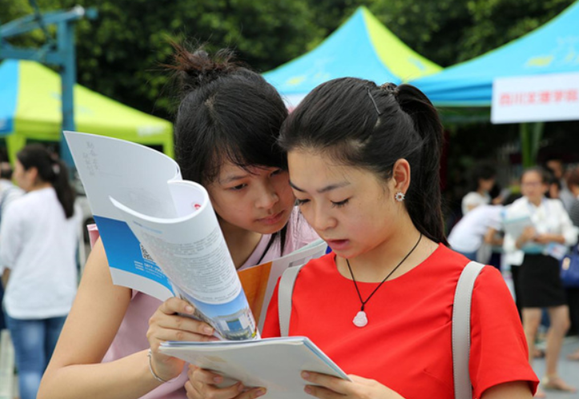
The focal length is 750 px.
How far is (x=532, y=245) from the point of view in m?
6.17

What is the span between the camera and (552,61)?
632 centimetres

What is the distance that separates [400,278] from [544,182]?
533cm

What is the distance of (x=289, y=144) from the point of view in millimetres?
1523

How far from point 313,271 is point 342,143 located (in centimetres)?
33

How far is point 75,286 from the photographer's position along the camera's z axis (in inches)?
204

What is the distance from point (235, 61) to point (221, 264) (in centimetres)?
88

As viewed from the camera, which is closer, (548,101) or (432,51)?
(548,101)

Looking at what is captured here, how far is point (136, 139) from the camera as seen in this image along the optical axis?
991 cm

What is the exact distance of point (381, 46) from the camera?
8.38 m

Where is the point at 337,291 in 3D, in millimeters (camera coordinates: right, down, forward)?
(101, 194, 1580)

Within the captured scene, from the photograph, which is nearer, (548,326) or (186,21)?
(548,326)

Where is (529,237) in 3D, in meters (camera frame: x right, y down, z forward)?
(1.95, 0.30, 6.09)

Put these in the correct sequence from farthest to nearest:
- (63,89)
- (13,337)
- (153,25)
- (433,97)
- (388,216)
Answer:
(153,25) → (63,89) → (433,97) → (13,337) → (388,216)

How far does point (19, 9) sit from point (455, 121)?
9.88m

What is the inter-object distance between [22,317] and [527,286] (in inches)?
151

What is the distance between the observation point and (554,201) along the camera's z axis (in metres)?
6.64

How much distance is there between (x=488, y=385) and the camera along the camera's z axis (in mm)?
1342

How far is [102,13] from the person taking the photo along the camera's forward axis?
16.6 m

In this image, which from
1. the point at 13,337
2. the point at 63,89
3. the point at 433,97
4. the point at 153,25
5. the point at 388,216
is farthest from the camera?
the point at 153,25

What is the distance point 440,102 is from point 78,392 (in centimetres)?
579

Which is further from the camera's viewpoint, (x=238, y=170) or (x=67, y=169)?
(x=67, y=169)

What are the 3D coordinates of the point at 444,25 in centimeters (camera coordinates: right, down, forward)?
(361, -406, 1756)
